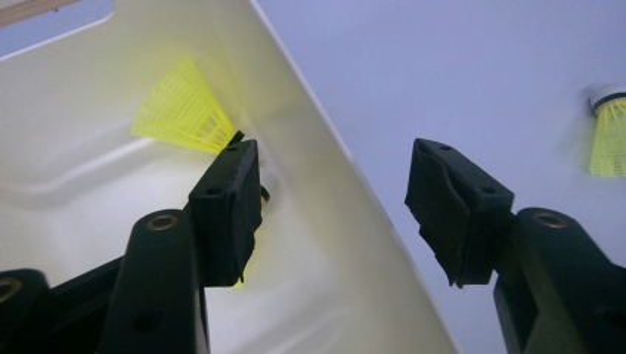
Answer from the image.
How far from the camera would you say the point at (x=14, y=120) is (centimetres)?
19.4cm

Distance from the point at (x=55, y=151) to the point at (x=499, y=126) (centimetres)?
36.2cm

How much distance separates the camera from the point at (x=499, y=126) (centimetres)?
29.1cm

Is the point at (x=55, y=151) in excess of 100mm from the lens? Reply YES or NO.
YES

